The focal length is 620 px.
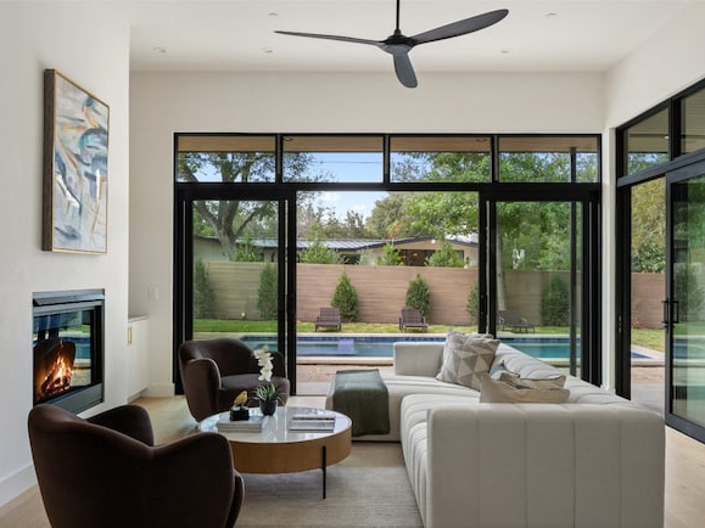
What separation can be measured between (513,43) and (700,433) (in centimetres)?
362

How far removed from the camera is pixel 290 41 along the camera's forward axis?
5571 mm

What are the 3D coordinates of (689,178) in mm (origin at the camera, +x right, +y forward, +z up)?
(2677, 4867, 681)

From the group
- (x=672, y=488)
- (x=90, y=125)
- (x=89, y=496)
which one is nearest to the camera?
(x=89, y=496)

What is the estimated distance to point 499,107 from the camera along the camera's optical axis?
21.2 ft

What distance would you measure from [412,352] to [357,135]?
2.43m

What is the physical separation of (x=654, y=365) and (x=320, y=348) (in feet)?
21.3

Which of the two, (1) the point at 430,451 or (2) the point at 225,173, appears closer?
(1) the point at 430,451

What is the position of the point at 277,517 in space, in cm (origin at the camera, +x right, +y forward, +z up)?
(-38, 318, -130)

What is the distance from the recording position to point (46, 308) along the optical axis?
3862 mm

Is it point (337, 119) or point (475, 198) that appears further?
point (475, 198)

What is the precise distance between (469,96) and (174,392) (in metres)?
4.34

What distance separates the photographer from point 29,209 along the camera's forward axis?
12.0ft

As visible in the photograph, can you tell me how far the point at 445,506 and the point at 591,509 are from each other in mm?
637

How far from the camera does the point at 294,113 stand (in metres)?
6.45

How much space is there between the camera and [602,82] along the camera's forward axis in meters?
6.44

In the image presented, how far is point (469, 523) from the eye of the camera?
2668 mm

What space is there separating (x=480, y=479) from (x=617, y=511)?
2.05 feet

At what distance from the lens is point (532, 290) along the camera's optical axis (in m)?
6.54

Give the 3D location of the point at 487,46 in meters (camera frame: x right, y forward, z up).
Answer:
(1.24, 5.67, 2.00)

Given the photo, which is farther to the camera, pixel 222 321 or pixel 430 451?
pixel 222 321

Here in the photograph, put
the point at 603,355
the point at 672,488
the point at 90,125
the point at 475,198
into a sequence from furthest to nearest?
the point at 475,198 → the point at 603,355 → the point at 90,125 → the point at 672,488

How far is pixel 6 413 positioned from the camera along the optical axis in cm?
344
